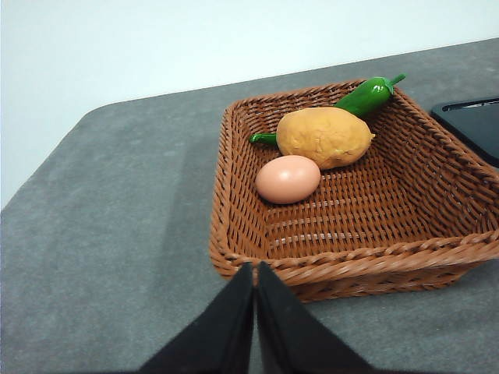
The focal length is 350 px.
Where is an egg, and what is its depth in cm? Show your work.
Pixel: (288, 179)
Endpoints: (255, 186), (319, 173)
Size in the image = sqrt((319 - 255)^2 + (186 - 173)^2) = 65 px
True size ≈ 5.9 cm
Depth = focal length * true size / size in the image = 350 * 5.9 / 65 = 31.8 cm
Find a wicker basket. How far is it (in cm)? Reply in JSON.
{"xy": [436, 195], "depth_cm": 27.8}
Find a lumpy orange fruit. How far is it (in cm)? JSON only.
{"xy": [324, 136], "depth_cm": 33.4}
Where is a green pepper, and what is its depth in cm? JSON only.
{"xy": [367, 95], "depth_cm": 38.0}
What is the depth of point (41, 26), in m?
0.61
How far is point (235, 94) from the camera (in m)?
0.65
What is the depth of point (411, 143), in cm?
32.6
